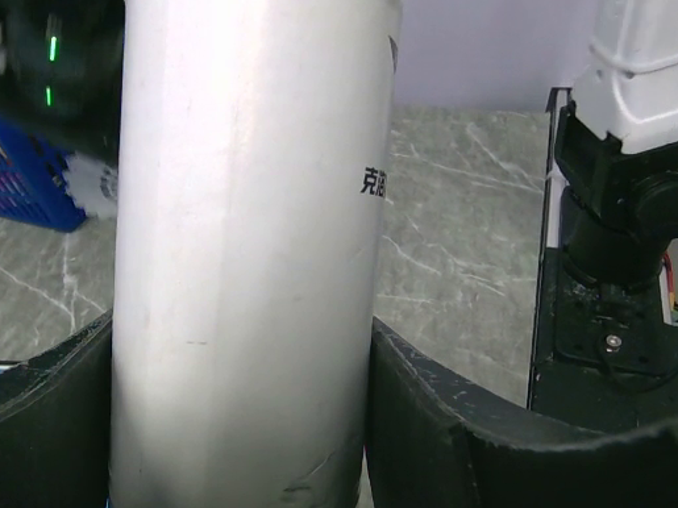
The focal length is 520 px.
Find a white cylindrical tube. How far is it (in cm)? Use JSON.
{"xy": [260, 65], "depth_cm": 9.2}
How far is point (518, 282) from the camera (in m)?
0.43
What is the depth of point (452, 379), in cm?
9.6
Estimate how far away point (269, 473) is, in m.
0.10
